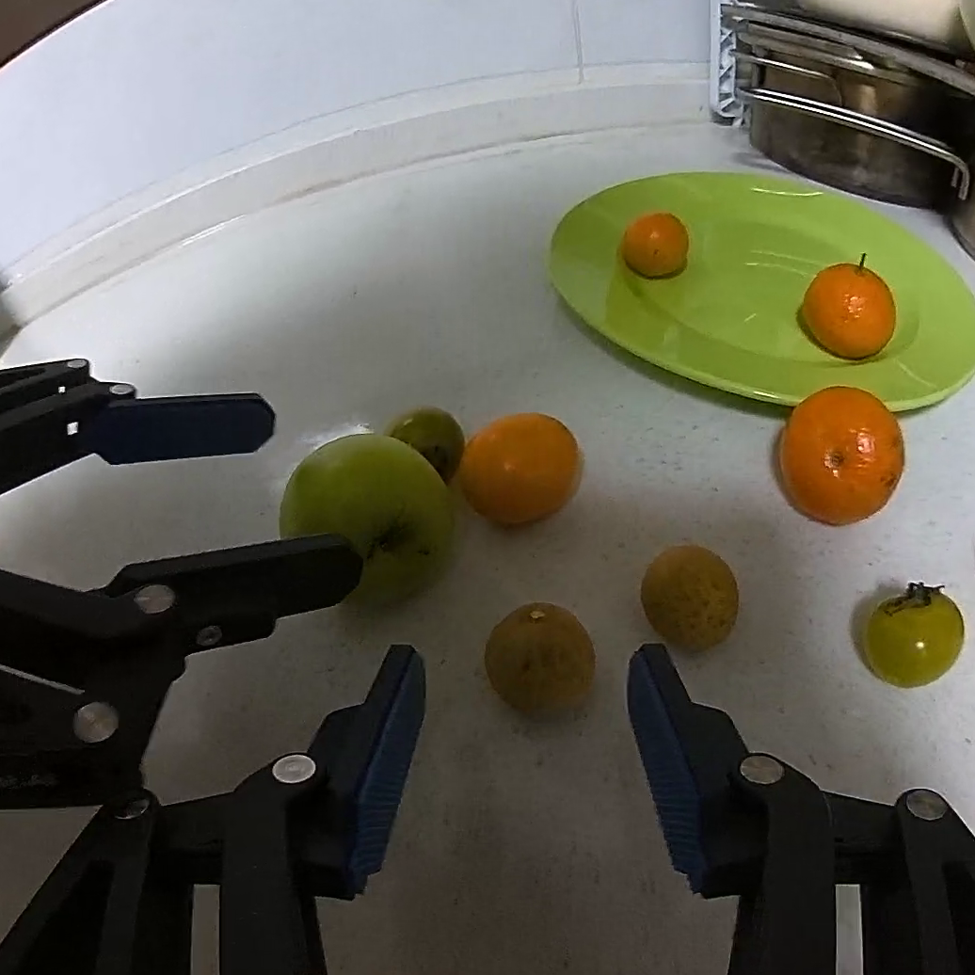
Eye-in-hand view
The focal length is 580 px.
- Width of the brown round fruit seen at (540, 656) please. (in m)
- 0.028 m
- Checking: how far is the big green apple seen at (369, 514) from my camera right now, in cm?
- 14.6 cm
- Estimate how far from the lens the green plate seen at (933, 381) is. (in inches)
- 7.3 in
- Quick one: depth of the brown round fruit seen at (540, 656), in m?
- 0.135 m
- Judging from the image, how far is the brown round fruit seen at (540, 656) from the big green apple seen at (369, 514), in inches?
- 2.2 in
